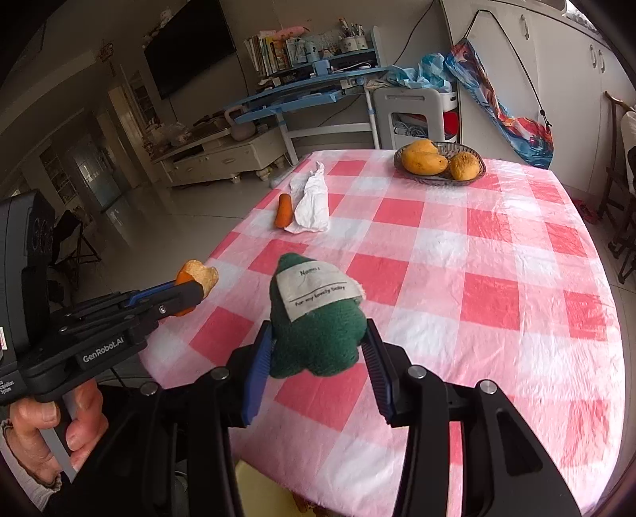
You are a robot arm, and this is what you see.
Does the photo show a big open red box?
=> nope
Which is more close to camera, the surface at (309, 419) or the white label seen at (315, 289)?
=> the white label seen at (315, 289)
